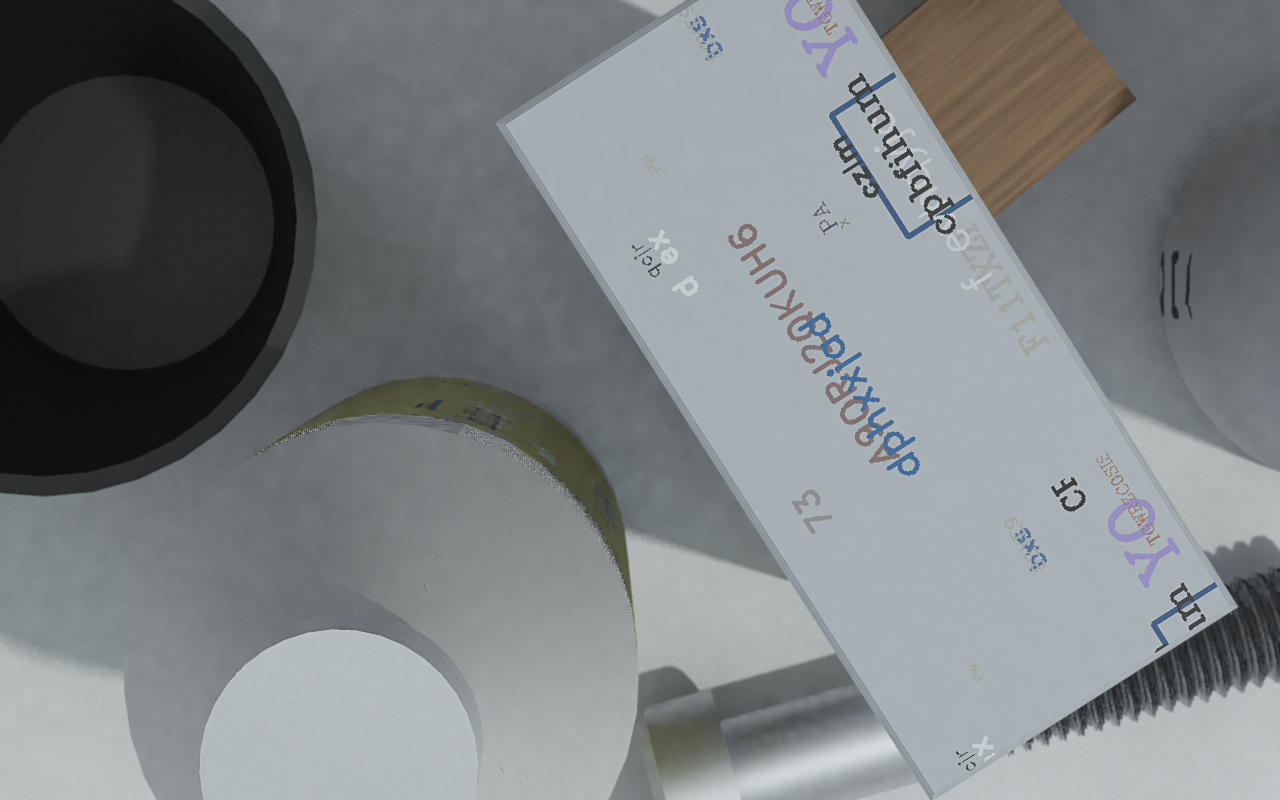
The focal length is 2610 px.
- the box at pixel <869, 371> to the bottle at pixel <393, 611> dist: 0.063 m
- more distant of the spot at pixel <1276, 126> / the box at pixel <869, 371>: the spot at pixel <1276, 126>
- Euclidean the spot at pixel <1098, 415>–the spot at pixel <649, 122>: 0.058 m
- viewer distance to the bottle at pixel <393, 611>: 0.303 m
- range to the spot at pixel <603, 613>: 0.332 m
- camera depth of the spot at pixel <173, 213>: 0.458 m
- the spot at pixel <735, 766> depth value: 0.445 m
